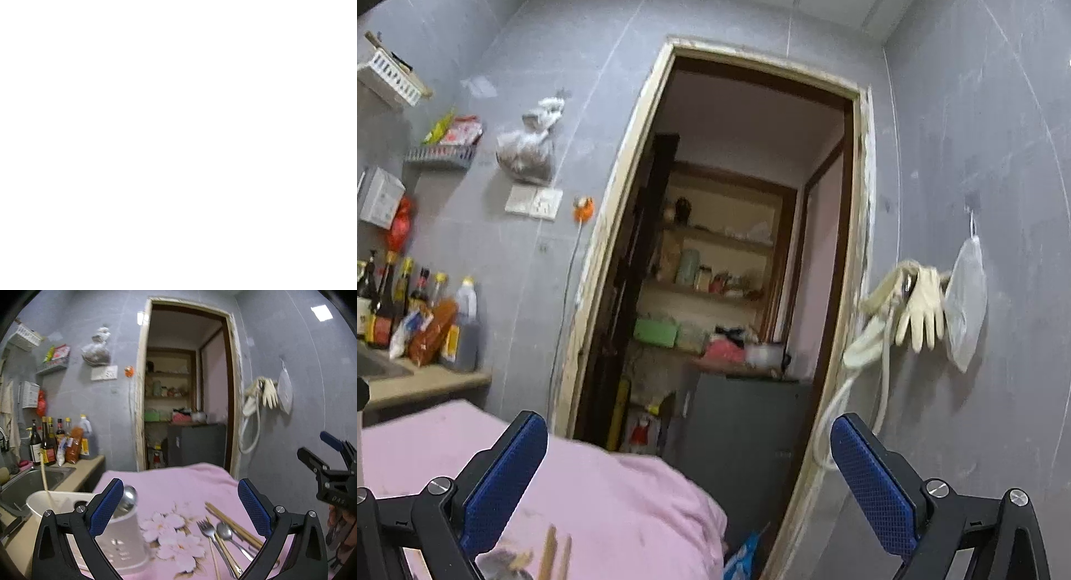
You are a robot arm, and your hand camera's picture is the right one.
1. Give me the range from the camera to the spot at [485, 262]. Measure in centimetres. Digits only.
81.5
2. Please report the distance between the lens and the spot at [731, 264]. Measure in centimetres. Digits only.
229.1
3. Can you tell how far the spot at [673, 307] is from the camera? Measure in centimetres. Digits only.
219.3
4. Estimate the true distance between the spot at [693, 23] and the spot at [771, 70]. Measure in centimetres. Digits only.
34.8
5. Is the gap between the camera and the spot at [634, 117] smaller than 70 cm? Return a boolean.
false
